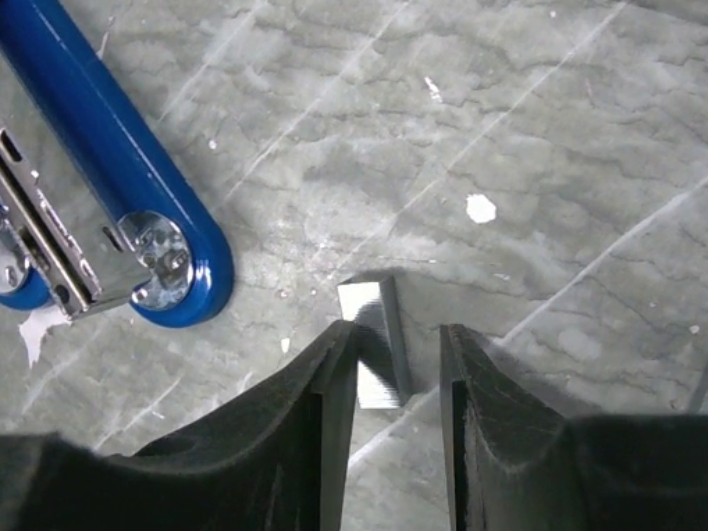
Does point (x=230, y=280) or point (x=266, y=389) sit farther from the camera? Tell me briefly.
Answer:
The farther one is point (x=230, y=280).
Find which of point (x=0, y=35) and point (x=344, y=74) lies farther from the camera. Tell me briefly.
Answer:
Point (x=0, y=35), I'd say.
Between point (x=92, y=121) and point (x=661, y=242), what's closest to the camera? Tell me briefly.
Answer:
Point (x=661, y=242).
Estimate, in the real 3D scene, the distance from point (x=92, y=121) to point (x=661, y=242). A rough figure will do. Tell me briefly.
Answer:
Approximately 0.15 meters.
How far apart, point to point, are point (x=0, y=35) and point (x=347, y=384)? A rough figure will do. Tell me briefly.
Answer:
I'd say 0.14 meters.
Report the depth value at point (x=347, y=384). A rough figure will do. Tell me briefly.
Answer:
Point (x=347, y=384) sits about 0.14 meters away.
